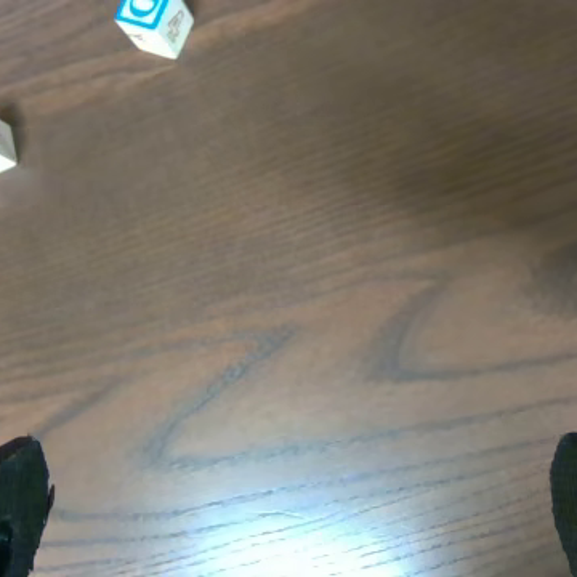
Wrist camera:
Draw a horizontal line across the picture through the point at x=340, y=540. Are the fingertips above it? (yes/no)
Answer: Yes.
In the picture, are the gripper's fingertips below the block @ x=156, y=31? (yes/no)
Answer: Yes.
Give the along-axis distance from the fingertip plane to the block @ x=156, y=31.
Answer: Estimated 260 mm.
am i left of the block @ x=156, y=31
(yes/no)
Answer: No.
